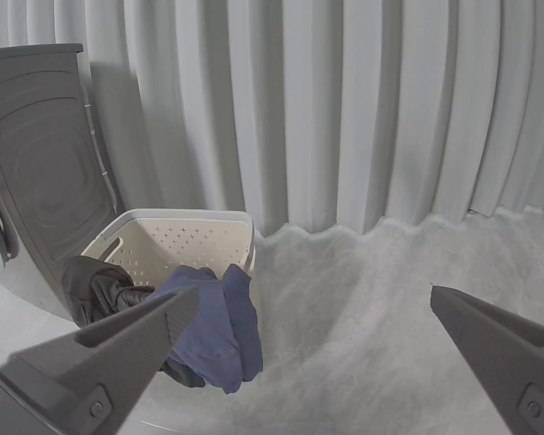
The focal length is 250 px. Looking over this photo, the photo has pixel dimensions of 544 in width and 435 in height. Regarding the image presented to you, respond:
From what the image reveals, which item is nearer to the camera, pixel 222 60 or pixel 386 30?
pixel 386 30

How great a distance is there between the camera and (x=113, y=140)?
88.9 cm

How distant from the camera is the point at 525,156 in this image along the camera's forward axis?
759 millimetres

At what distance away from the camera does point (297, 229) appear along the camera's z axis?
1.08 m

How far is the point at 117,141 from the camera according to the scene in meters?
0.90

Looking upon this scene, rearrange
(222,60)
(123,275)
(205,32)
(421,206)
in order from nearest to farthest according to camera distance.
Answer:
(123,275), (205,32), (222,60), (421,206)

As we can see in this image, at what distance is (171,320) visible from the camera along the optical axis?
97 millimetres

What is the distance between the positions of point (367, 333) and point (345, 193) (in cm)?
52.4

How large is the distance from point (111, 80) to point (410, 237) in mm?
1362

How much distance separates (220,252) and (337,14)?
0.82 metres

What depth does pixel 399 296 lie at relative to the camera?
2.438ft

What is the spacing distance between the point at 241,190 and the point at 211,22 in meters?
0.64

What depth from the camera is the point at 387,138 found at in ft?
2.66

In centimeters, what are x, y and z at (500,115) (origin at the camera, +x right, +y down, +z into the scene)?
(91.4, -37.3, 68.1)

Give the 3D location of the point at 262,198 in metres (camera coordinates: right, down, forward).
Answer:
(-0.035, -0.070, 0.950)

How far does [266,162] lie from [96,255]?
0.60 m

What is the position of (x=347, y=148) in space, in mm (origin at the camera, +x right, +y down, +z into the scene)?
(276, -250, 857)

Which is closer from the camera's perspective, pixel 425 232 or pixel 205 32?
pixel 205 32

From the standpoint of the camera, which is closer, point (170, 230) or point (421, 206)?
point (170, 230)

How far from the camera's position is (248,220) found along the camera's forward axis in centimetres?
60.3

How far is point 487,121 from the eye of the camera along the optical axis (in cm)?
66.8

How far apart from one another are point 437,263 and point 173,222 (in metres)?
0.91

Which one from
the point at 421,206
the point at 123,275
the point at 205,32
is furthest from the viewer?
the point at 421,206
